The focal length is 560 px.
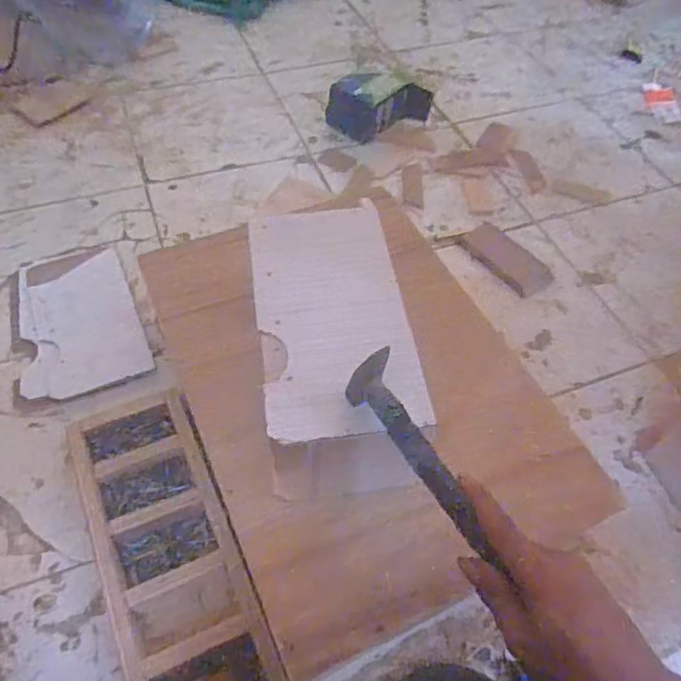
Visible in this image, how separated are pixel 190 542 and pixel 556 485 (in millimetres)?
386

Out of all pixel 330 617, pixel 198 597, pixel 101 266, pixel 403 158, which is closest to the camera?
pixel 330 617

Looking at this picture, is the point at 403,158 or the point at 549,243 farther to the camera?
the point at 403,158

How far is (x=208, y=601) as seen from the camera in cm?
59.2

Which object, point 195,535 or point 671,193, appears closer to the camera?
point 195,535

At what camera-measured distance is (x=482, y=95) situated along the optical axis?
117.4 cm

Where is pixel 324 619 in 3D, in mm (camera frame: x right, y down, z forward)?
(-13, 232, 468)

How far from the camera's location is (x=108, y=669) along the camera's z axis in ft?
1.792

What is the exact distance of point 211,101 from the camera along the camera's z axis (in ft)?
3.624

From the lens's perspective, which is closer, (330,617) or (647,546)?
(330,617)

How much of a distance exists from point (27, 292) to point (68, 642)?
18.50 inches

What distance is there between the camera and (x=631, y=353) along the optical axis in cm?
79.6

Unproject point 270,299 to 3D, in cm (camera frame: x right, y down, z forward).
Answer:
(-6.2, -3.6, 49.0)

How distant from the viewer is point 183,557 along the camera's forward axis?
0.605 meters

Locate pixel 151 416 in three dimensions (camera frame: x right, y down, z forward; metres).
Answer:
(-0.225, 0.090, 0.667)

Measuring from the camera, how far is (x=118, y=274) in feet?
2.670

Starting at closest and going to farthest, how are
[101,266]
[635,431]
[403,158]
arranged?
[635,431]
[101,266]
[403,158]

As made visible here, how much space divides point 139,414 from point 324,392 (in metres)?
0.322

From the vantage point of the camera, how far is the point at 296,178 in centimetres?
98.1

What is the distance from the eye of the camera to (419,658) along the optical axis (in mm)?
565

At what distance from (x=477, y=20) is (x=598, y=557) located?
122.0 centimetres

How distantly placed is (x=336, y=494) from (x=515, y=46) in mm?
1150

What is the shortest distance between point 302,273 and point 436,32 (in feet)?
3.432
